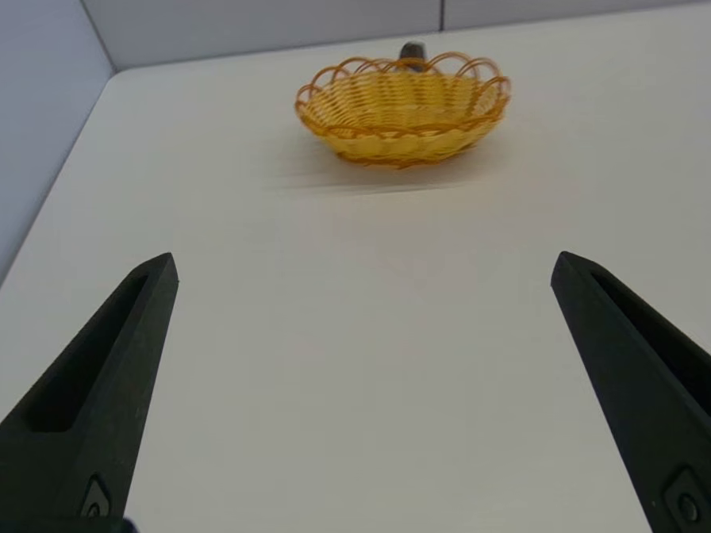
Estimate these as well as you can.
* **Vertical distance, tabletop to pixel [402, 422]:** 0.0 centimeters
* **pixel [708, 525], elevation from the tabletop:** 20.9 centimeters
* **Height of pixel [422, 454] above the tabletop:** 0.0 centimeters
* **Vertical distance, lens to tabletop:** 29.3 centimeters
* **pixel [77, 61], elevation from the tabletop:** 4.9 centimeters
